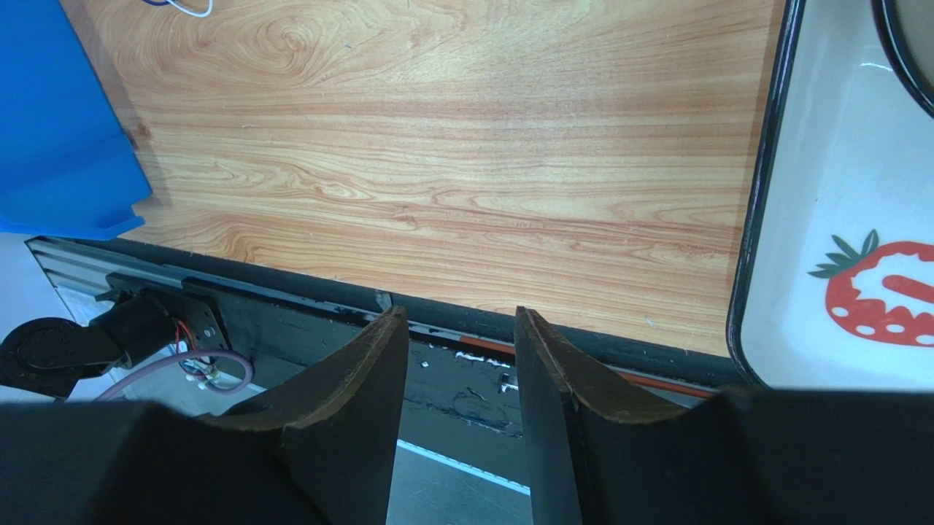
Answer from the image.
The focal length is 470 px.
Does a rightward nudge carry the white strawberry-print tray @ 832,310 toward the centre or away from the centre of the image?
away from the centre
If the robot kept only the right half of the image, would the part of the white strawberry-print tray @ 832,310 still be visible?
yes
